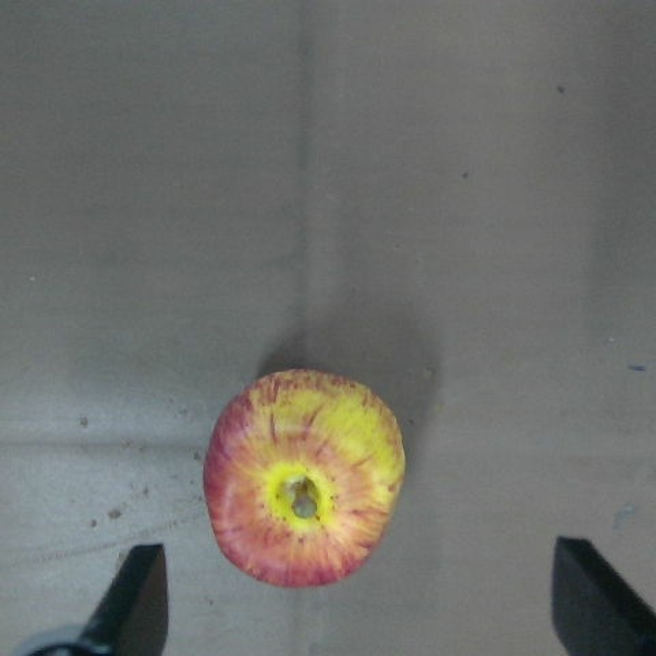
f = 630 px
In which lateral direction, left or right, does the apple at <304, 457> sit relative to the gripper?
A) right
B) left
B
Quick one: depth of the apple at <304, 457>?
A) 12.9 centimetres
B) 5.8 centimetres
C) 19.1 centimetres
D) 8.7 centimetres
C
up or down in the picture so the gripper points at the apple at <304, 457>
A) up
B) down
A
